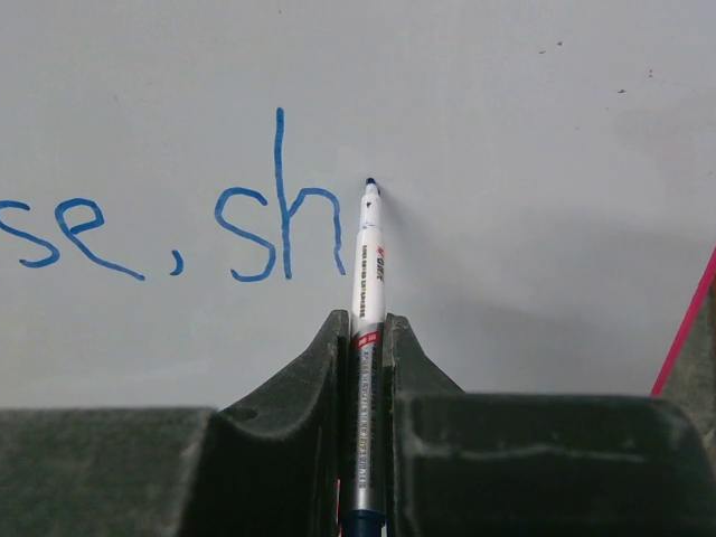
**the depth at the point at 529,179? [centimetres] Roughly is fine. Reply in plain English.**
About 20 cm from the camera.

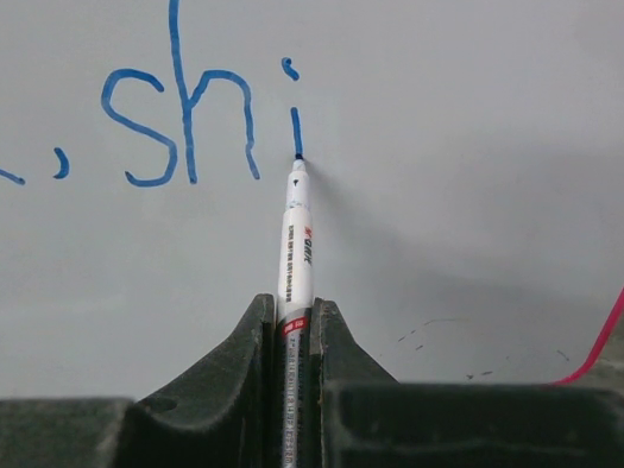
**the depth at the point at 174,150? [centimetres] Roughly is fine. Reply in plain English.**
About 19 cm from the camera.

